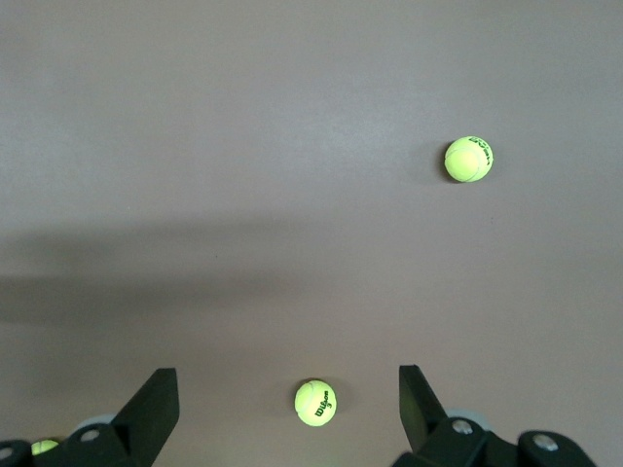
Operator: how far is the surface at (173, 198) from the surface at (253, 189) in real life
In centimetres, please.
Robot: 12.5 cm
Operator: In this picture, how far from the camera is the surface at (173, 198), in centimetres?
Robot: 58.5 cm
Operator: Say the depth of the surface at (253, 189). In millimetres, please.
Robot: 587 mm
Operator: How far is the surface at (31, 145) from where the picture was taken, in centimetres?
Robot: 56.3 cm
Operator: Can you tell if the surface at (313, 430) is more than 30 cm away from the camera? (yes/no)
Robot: yes
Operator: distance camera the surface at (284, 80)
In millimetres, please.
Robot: 560 mm
